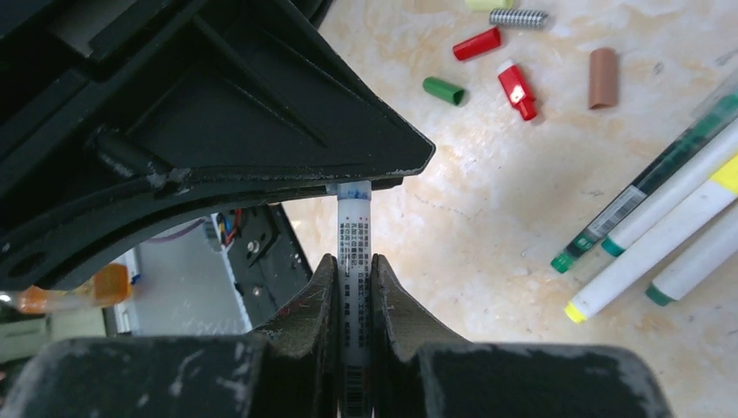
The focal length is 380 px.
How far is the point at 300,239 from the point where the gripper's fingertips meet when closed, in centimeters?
24.3

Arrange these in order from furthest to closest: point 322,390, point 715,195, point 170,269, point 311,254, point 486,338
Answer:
point 170,269
point 311,254
point 486,338
point 715,195
point 322,390

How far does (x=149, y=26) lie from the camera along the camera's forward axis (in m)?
0.090

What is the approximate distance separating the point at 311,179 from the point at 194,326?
0.501 meters

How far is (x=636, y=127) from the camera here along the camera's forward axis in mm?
195

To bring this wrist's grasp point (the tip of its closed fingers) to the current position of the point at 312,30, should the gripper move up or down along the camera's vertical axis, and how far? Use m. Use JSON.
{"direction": "up", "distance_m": 0.075}

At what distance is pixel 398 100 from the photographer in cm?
30.2

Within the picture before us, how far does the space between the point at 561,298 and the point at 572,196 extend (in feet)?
0.194

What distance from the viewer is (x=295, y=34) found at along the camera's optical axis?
0.373 ft

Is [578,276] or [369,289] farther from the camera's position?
[578,276]

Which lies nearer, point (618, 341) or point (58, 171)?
point (58, 171)

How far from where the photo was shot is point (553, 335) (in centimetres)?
21.9

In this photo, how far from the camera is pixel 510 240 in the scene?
0.238 m

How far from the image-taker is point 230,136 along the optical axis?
0.106 meters

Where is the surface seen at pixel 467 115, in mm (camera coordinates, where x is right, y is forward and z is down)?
(68, 261, -67)

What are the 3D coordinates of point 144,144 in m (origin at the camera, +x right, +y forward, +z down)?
(-0.059, 0.097, -0.018)

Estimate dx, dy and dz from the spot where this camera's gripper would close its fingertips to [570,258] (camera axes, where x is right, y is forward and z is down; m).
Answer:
(0.116, 0.059, 0.005)

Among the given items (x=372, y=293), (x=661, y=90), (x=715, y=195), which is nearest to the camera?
(x=372, y=293)

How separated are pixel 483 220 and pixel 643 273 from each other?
0.092 meters

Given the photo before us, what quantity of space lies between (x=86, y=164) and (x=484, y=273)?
22.1 centimetres

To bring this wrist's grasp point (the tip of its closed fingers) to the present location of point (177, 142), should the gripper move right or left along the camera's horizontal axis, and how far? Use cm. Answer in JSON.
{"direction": "left", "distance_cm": 4.8}

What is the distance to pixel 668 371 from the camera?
0.183 m

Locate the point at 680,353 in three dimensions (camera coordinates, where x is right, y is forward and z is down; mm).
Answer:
(151, 180, 69)

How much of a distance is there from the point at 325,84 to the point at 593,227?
16.2 centimetres

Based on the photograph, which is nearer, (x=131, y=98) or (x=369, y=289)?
(x=131, y=98)

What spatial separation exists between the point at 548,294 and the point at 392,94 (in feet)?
0.619

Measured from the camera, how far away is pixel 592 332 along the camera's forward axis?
0.206m
